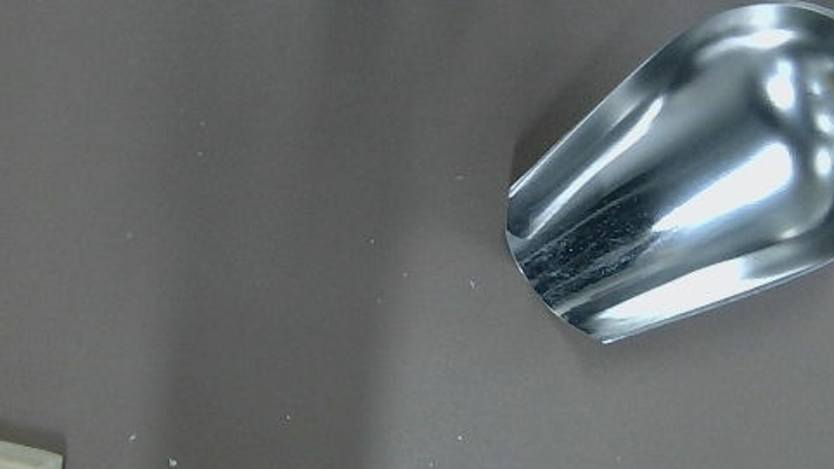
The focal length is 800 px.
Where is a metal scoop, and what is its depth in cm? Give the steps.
Position in the image: (750, 156)
Opposite edges: (735, 10), (825, 264)
Size in pixels = sqrt((825 - 735)**2 + (264 - 10)**2) = 269 px
Physical size ~ 9.6 cm
Distance from the camera = focal length * physical size / size in pixels = 800 * 9.6 / 269 = 28.6 cm
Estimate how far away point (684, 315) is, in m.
0.305
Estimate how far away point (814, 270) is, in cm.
31.8
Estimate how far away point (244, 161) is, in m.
0.320
